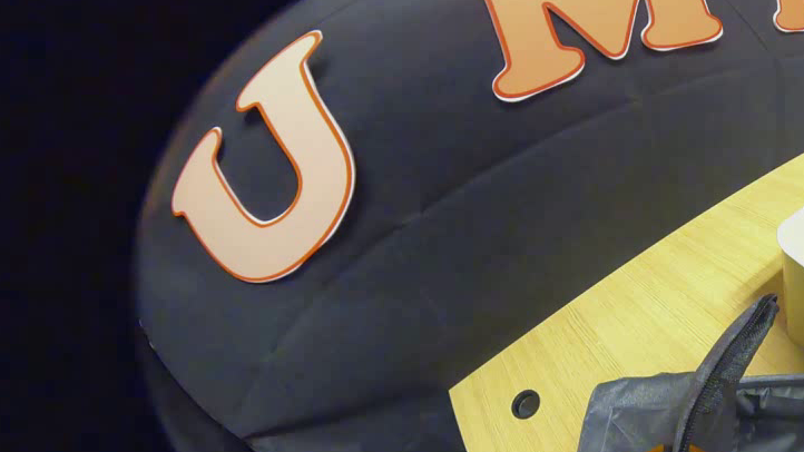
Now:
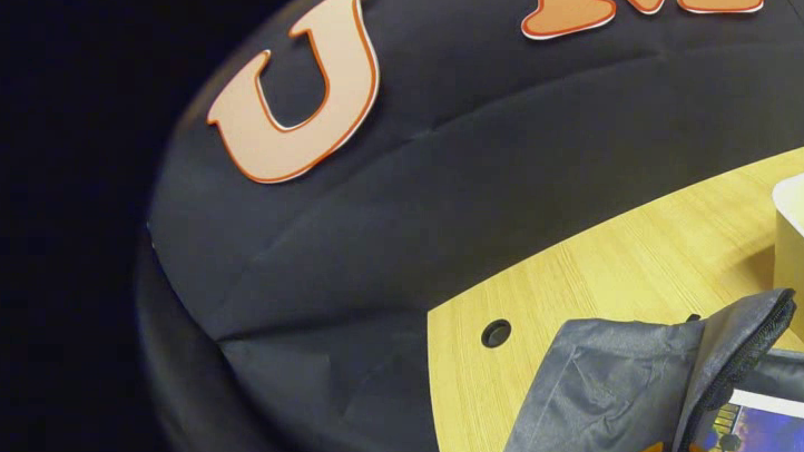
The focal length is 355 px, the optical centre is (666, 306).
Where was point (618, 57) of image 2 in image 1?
[594, 109]
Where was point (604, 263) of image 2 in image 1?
[617, 318]
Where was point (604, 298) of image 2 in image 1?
[626, 356]
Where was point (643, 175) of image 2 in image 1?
[636, 224]
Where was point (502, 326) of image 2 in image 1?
[530, 396]
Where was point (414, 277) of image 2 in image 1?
[428, 360]
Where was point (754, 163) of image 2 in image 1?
[738, 192]
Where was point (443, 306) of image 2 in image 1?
[463, 383]
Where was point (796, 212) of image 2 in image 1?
[800, 249]
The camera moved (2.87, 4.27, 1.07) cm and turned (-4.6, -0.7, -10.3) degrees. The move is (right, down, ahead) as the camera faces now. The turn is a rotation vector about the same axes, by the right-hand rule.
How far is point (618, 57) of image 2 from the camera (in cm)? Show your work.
Same point in image 1: (594, 109)
Lens distortion: too large to triangulate
Depth ≈ 36.1 cm
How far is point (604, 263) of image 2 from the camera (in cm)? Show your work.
Same point in image 1: (617, 318)
Lens distortion: small
With the camera's turn undone = (617, 318) rotated by (4.6, 0.7, 10.3) degrees = (623, 281)
Disparity in x = 623 − 604 = 19 px
Pixels from centre = 623 − 666 = -43 px
Depth = (focal length × move right − pixels from centre × move ahead) ÷ disparity = (355 × 2.87 − (-43) × 1.07) ÷ 19 = (1018.85 − (-46.01)) ÷ 19 = 1064.86 ÷ 19 = 56.0 cm
